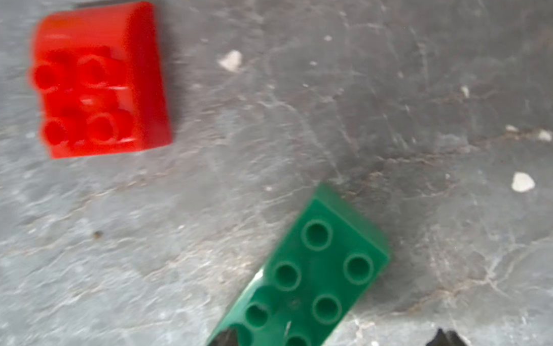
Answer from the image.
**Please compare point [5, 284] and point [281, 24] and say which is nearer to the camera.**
point [281, 24]

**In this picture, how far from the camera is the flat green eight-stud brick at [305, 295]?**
10.8 centimeters

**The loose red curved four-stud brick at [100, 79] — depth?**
11.8 centimeters

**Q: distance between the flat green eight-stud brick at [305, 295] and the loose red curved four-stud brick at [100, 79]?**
8.9 centimeters

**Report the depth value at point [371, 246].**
10.3 centimeters

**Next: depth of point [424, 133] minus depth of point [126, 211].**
-3.4 centimeters

